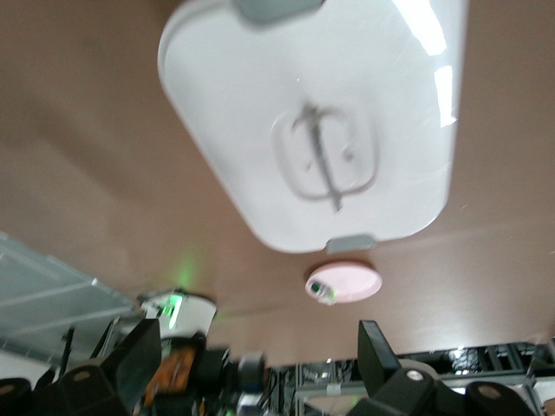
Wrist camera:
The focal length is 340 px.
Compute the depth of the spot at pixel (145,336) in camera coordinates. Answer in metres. About 0.135 m.
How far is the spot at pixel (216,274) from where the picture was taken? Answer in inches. About 33.0 in.
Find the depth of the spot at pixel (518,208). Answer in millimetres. About 615 mm.
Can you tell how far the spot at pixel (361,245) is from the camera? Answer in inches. About 17.6 in.
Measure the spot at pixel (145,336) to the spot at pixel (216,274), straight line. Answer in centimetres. About 71.8 cm.
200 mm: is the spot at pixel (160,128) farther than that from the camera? Yes.
